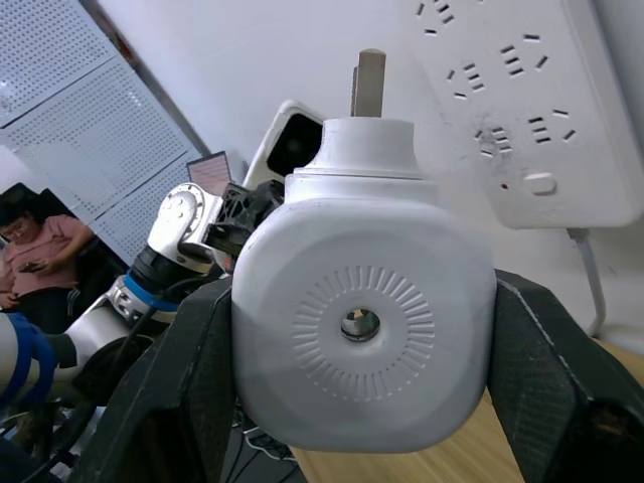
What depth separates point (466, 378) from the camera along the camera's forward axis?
0.08 metres

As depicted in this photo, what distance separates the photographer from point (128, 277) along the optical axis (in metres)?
0.34

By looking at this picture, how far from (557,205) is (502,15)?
12.3cm

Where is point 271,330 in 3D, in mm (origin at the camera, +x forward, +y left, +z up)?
(81, 10, -18)

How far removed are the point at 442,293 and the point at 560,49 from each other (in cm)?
20.5

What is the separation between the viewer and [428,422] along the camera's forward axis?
84mm

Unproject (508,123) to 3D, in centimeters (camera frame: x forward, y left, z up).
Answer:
(24.9, -11.8, 7.4)

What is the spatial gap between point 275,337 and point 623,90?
0.774ft

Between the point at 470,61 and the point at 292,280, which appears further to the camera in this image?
the point at 470,61

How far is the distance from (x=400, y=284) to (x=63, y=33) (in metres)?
1.50

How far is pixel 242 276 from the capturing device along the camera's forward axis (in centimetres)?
8.2

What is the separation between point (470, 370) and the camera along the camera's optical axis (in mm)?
83

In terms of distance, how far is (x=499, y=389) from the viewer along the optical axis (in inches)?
3.30

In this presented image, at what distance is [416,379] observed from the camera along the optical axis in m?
0.08

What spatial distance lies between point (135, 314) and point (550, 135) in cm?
33.0

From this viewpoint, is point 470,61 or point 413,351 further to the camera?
point 470,61

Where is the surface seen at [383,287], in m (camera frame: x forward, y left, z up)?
(0.081, -0.013, -0.010)

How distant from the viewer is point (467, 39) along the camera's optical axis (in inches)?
9.31

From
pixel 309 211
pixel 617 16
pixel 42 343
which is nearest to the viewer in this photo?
pixel 309 211

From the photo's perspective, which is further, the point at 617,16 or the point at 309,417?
the point at 617,16

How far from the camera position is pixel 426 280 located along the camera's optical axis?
81 mm

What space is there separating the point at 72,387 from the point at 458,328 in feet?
1.12

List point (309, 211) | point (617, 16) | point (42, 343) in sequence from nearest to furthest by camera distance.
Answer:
point (309, 211)
point (617, 16)
point (42, 343)
